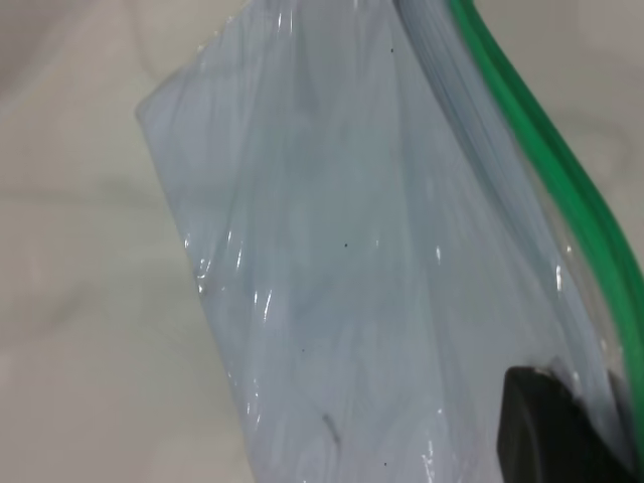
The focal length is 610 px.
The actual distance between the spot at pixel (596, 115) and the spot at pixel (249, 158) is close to 0.18 m.
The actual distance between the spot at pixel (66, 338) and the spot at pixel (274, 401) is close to 0.14 m.
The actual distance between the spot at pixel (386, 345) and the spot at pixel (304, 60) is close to 0.17 m.
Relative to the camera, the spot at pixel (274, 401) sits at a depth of 0.31 m.
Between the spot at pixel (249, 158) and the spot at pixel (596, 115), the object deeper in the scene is the spot at pixel (249, 158).
